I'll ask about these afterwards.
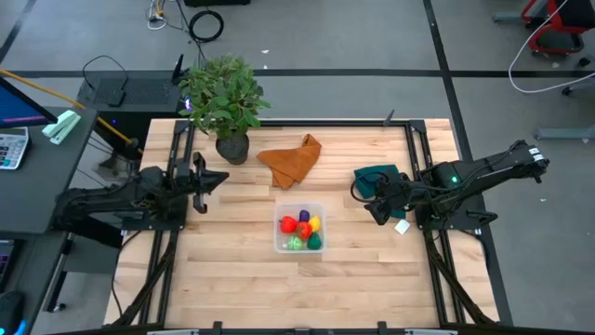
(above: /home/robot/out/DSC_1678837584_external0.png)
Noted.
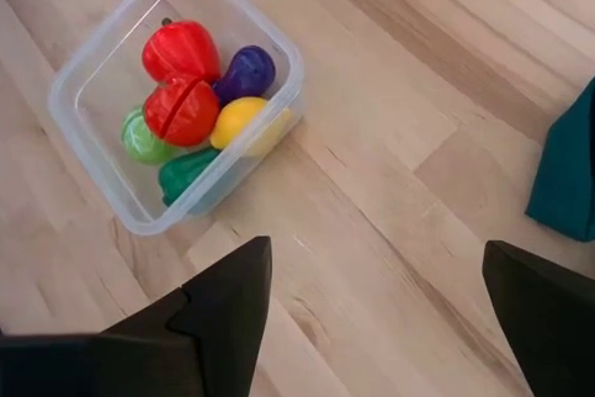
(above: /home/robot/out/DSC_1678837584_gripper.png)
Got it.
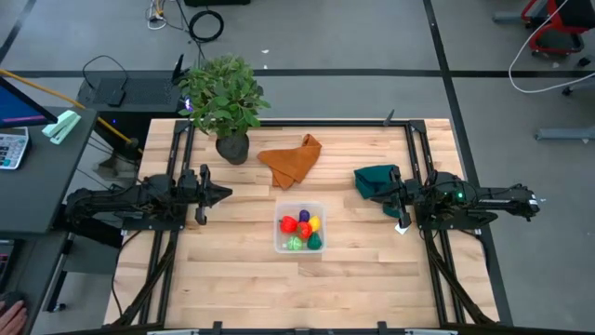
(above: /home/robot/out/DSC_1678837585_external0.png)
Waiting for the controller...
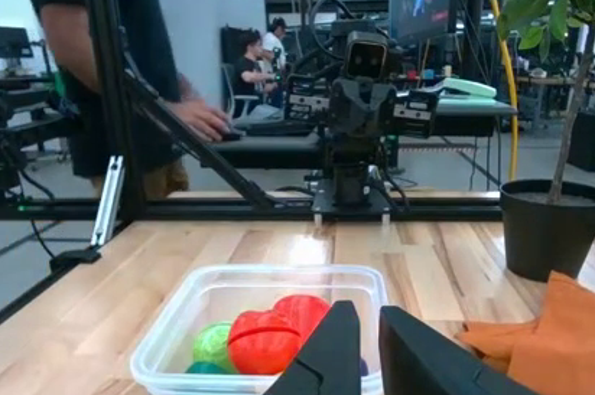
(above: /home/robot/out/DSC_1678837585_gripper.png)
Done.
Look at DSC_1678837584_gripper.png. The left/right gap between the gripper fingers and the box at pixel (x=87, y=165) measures 194 millimetres to the left.
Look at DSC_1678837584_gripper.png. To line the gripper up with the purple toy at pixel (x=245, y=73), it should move 82 millimetres to the left and 32 millimetres up.
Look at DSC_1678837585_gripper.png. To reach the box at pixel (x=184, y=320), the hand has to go left.
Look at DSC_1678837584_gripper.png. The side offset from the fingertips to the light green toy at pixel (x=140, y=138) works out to 164 millimetres to the left.
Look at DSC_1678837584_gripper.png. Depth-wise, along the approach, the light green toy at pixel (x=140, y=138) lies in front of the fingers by 207 millimetres.
